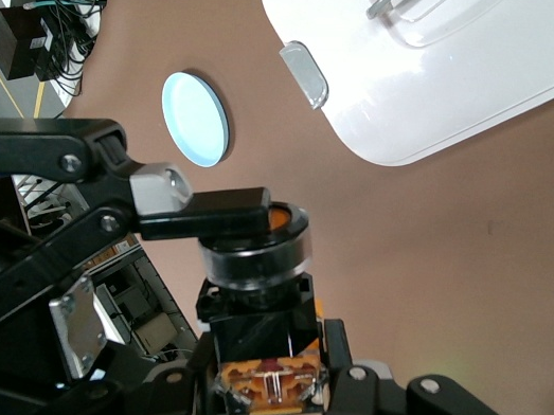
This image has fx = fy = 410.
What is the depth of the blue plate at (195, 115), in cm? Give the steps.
Real span ≈ 17.9 cm
Edges: (180, 73), (211, 165)
Span in the image = sqrt((211 - 180)^2 + (165 - 73)^2) = 97 px
Depth = focal length * real span / span in the image = 410 * 17.9 / 97 = 75.7 cm
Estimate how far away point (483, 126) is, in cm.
30.9
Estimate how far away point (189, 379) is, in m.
0.11
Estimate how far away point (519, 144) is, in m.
0.43
